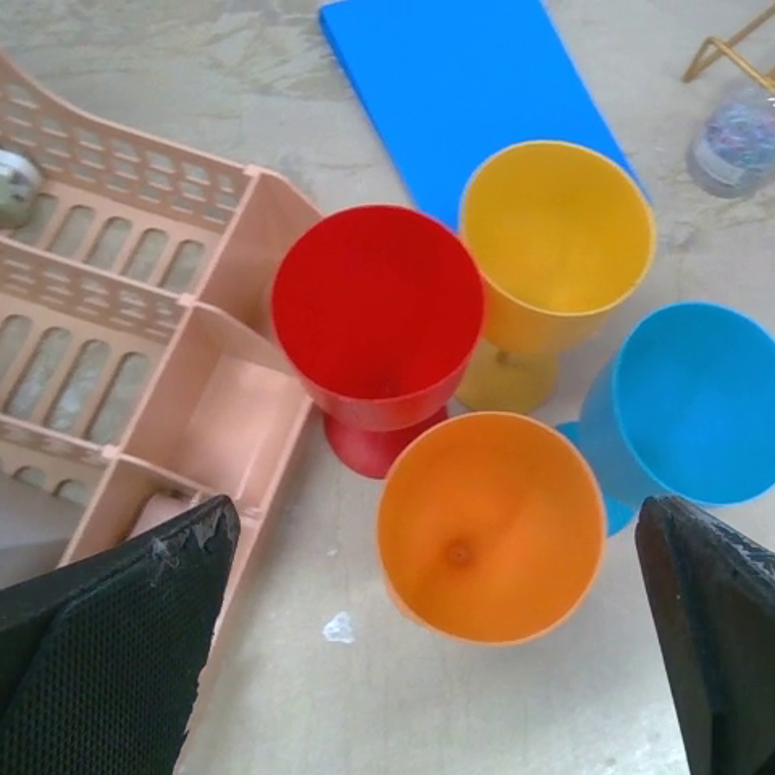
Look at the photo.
In image pixel coordinates, with x growing rightward, does the blue cup near (x=685, y=431) have a larger x value than the yellow cup near (x=556, y=217)?
yes

With a barrier placed midway between the blue cup near (x=685, y=431) and the yellow cup near (x=556, y=217), which side of it in the image, left or right, would the arm reach to grab the yellow cup near (x=556, y=217)?
left

Want the brown slotted organizer near (x=76, y=356) farther from the image centre? Push it from which side, left or right?
right

Would it be wrong to say the part of the brown slotted organizer near (x=76, y=356) is in the left half of the picture?
no

